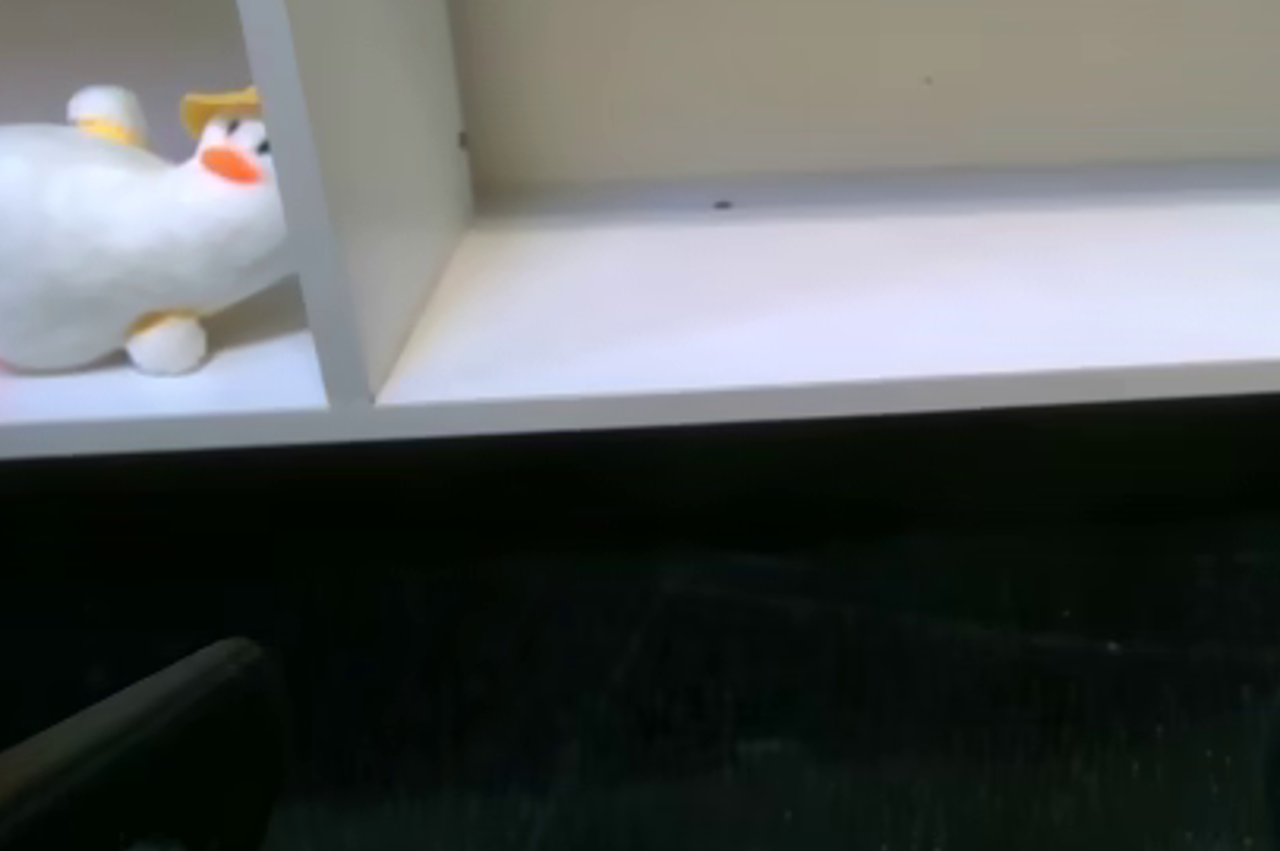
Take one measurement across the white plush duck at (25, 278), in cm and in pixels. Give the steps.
Actual size ~ 7.3 cm
Edges: (19, 127), (29, 366)
Apparent size = sqrt((29 - 19)**2 + (366 - 127)**2) = 239 px
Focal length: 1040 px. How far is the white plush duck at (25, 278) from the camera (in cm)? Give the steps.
Depth = focal length * actual size / apparent size = 1040 * 7.3 / 239 = 31.8 cm
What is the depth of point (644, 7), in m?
0.445
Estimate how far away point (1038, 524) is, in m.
0.397
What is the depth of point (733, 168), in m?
0.483
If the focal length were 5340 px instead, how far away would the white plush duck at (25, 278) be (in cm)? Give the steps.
Depth = focal length * actual size / apparent size = 5340 * 7.3 / 239 = 163.1 cm
